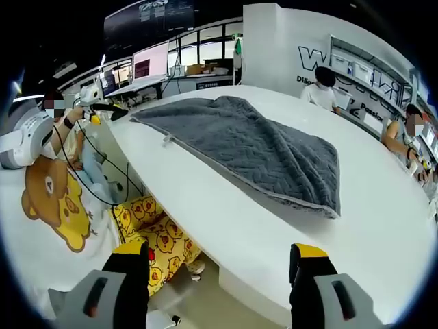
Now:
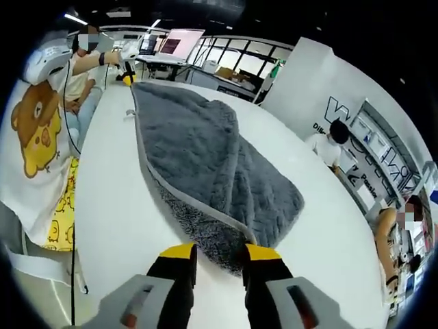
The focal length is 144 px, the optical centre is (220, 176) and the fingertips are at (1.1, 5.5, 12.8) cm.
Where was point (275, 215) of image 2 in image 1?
[326, 165]
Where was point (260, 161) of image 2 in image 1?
[290, 131]
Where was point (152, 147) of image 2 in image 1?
[218, 156]
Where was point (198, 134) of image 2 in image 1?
[236, 131]
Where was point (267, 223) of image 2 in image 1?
[325, 172]
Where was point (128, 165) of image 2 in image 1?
[208, 179]
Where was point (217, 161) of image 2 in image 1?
[268, 144]
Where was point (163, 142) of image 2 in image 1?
[220, 148]
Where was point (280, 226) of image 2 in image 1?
[332, 171]
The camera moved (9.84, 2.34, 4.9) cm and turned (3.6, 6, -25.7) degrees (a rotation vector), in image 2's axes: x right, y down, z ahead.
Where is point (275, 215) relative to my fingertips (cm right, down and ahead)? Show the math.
In image 1: (326, 165)
Lens distortion: too large to triangulate
Depth ≈ 23.3 cm
Right of the camera ≈ 9.6 cm
Down from the camera ≈ 6.8 cm
From the fingertips = (right, down, depth) - fingertips = (9.6, 6.8, 23.3) - (1.1, 5.5, 12.8) = (8.5, 1.3, 10.5) cm
Would closing now pinch that exact spot? no
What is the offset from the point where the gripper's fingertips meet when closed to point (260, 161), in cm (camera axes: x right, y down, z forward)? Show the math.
In image 1: (290, 131)
Lens distortion: too large to triangulate
Depth ≈ 35.8 cm
Right of the camera ≈ 10.2 cm
Down from the camera ≈ -3.8 cm
From the fingertips = (right, down, depth) - fingertips = (10.2, -3.8, 35.8) - (1.1, 5.5, 12.8) = (9.1, -9.3, 23.0) cm
Would closing now pinch that exact spot? no
